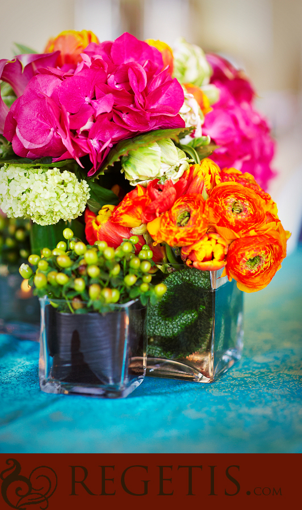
### Distance of the green berry cluster at 93,275 from the lens?
468 millimetres

### Estimate the distance between the camera and the point at 142,149.
529 millimetres

### Under 700 millimetres from the camera, the green leaf at 140,143?
Yes

